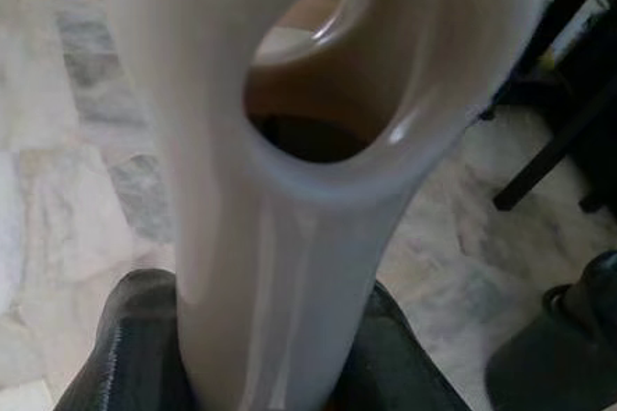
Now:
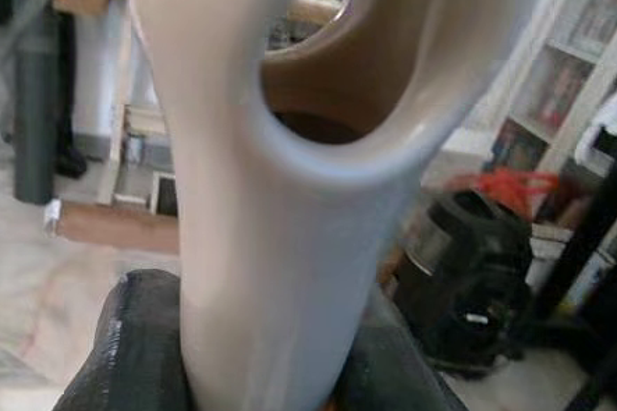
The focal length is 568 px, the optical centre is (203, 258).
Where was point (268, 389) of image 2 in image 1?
moved
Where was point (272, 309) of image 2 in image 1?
moved
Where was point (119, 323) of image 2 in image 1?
on the gripper
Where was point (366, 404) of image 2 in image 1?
on the gripper
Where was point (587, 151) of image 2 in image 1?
out of view
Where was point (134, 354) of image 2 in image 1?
on the gripper
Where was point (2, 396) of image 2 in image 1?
out of view
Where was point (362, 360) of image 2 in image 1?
on the gripper
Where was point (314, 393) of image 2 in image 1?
on the gripper
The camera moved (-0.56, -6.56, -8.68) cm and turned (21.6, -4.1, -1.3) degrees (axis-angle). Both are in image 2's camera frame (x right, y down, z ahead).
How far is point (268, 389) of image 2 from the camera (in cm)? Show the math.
Same point in image 1: it moved, so can't triangulate
Depth ≈ 6.4 cm
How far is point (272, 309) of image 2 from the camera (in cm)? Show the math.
Same point in image 1: it moved, so can't triangulate
Depth ≈ 5.8 cm
